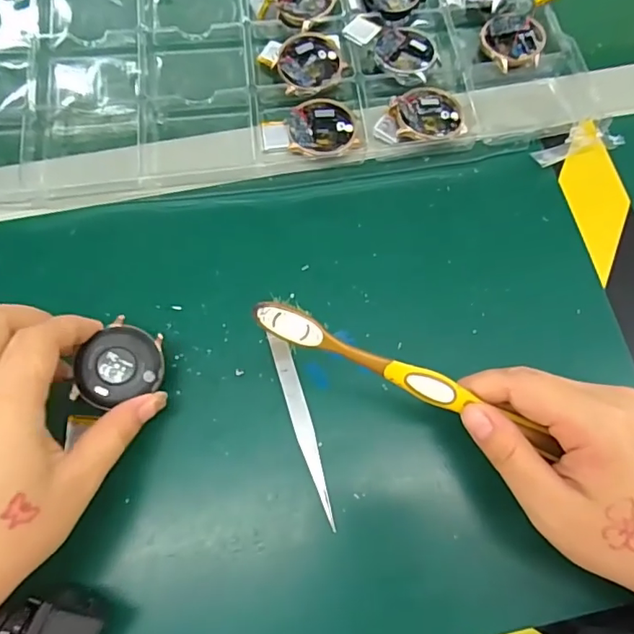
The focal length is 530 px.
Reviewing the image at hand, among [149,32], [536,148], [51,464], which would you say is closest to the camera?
[51,464]

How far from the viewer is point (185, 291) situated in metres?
0.319

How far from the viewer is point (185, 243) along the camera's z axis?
0.331 metres

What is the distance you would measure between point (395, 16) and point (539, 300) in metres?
0.231

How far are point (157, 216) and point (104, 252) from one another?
3.9cm

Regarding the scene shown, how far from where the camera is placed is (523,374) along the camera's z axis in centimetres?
23.5

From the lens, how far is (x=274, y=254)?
12.86 inches

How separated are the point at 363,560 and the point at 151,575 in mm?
106

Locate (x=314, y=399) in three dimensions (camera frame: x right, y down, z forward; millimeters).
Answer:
(-1, 46, 293)

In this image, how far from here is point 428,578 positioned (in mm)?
261

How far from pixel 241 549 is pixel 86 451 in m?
0.090

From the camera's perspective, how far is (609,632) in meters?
0.218

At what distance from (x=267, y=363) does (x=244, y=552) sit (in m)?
0.098

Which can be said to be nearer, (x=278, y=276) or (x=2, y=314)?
(x=2, y=314)

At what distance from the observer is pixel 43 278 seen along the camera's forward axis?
1.056 ft

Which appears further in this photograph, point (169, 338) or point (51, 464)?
point (169, 338)

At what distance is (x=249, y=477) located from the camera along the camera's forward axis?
0.280 m

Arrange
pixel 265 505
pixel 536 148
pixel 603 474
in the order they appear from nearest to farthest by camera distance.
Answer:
pixel 603 474
pixel 265 505
pixel 536 148

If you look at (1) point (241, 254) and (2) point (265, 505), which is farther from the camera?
(1) point (241, 254)

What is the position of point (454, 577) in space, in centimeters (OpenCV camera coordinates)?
(6.9, 13.1, 26.1)

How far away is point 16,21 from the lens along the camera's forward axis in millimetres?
381

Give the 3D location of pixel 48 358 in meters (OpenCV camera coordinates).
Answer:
(-0.120, 0.019, 0.244)

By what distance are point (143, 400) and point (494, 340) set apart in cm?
19.4
